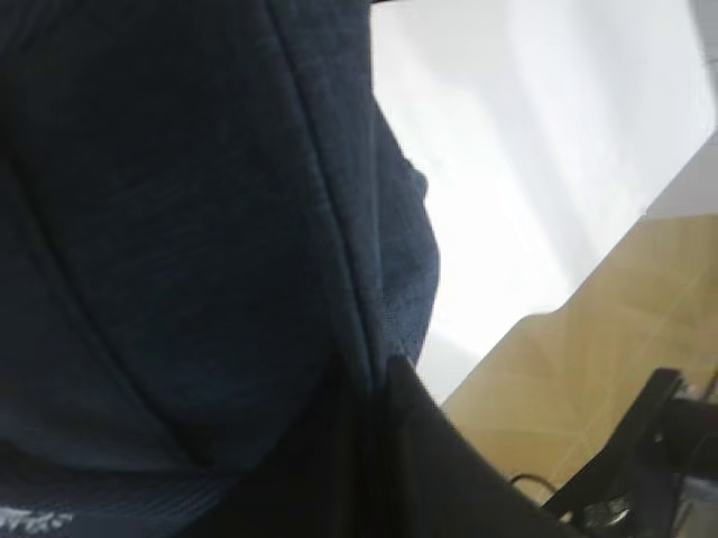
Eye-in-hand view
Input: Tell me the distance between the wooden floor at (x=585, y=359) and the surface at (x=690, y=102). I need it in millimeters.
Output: Somewhere around 1299 millimeters.
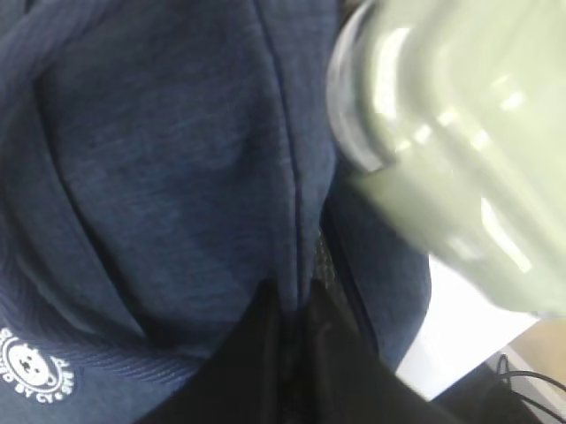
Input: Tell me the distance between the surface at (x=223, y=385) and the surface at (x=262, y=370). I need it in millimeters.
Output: Somewhere around 8 millimeters.
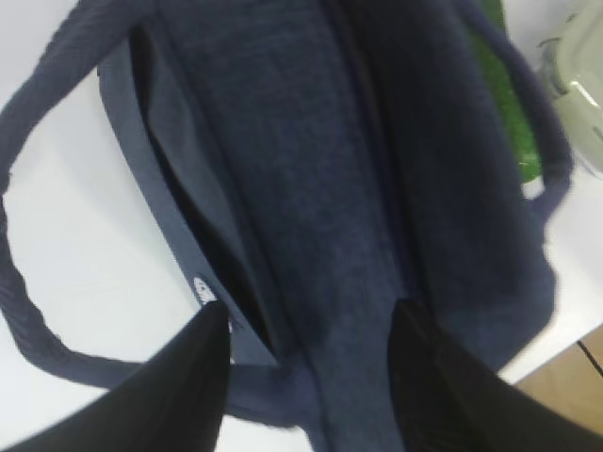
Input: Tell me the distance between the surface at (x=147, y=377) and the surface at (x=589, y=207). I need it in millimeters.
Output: Somewhere around 432 millimeters.
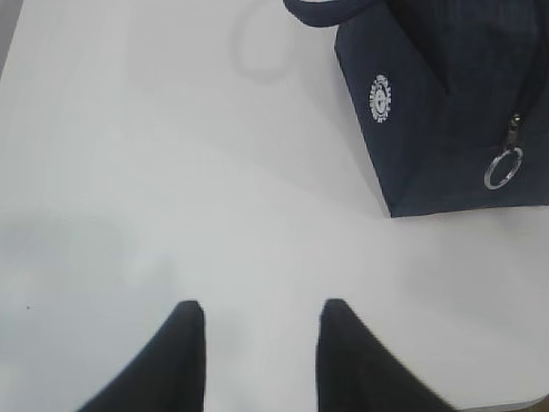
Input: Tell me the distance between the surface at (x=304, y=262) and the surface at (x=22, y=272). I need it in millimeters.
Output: Somewhere around 212 millimeters.
